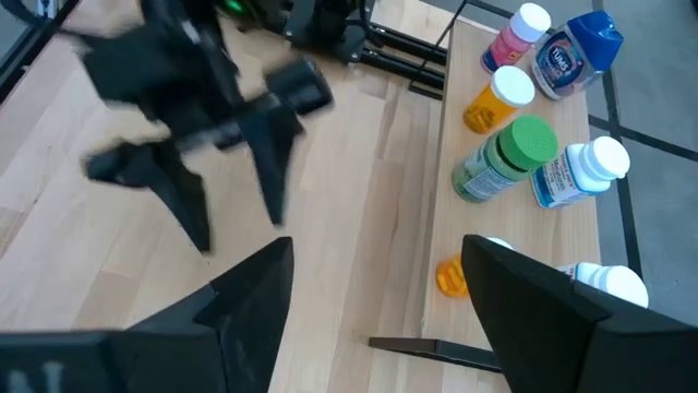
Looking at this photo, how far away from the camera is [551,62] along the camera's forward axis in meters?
0.409

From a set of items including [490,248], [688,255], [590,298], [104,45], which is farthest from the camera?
[688,255]

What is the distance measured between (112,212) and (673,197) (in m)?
2.108

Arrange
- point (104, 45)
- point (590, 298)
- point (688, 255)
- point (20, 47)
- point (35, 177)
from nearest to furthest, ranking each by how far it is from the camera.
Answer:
point (590, 298) < point (104, 45) < point (35, 177) < point (20, 47) < point (688, 255)

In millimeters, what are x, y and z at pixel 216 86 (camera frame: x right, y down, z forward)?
(-89, -76, 245)

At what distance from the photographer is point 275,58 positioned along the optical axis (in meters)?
0.546

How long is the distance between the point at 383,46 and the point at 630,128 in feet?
5.568

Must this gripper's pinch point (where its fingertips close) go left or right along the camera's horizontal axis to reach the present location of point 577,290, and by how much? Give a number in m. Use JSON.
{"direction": "right", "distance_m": 0.035}

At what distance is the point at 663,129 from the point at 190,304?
232.8cm

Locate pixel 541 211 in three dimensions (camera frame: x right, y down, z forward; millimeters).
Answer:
(212, 16, 376)

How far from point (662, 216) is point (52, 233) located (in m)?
2.046

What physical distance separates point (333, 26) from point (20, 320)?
528 mm

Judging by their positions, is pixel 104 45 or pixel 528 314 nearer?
pixel 528 314

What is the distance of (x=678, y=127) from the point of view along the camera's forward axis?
68.75 inches

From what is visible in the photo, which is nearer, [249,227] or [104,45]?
[104,45]

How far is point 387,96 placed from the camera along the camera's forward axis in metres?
0.571

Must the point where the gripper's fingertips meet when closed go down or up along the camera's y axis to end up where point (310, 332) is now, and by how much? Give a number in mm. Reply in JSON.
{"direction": "down", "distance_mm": 143}

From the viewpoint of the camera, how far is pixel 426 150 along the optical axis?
54.9 cm

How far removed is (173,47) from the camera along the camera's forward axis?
0.206m

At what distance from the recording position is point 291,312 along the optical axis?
420mm

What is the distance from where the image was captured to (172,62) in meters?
0.212

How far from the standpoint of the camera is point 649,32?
1996mm

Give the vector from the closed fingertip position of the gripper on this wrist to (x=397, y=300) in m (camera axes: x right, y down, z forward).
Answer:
(0.059, 0.116, 0.344)

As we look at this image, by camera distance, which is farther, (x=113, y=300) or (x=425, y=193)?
(x=425, y=193)

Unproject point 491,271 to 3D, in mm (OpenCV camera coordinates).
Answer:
(37, 19, 89)

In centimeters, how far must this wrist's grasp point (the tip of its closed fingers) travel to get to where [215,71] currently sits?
20.1

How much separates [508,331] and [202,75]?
9.40 inches
